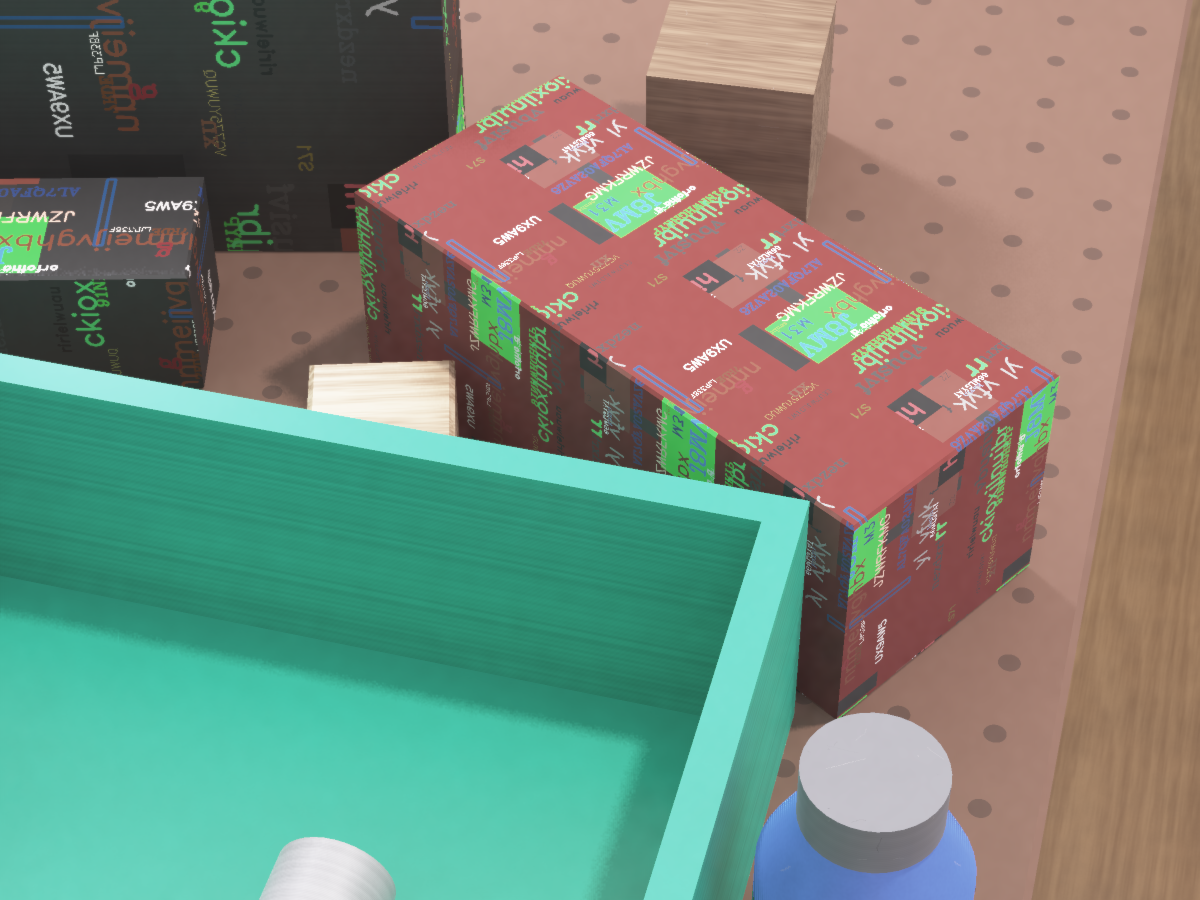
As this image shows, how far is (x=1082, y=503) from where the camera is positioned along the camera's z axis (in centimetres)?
69.0

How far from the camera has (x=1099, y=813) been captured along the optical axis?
54.08 inches

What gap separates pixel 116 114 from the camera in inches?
28.90

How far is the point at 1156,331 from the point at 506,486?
1133 millimetres

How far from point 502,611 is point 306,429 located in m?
0.07

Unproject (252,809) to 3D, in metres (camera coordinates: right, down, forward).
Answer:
(-0.084, 0.086, 0.613)

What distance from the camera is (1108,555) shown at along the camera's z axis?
1.51 m

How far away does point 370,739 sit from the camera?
0.63 m

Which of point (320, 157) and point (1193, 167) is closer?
point (320, 157)

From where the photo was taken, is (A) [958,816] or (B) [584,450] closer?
(A) [958,816]

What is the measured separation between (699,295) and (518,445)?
0.231 feet

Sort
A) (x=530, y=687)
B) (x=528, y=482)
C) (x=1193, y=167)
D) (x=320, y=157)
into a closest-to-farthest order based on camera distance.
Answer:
(x=528, y=482) < (x=530, y=687) < (x=320, y=157) < (x=1193, y=167)

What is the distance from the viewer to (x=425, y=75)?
2.373ft

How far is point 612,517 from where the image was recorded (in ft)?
1.94

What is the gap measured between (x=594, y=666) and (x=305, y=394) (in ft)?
0.47

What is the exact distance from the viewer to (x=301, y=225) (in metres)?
0.76

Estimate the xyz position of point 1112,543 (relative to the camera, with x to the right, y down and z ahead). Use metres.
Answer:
(0.306, 0.056, 1.520)

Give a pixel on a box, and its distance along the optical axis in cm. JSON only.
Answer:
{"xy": [715, 362], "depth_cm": 62.9}
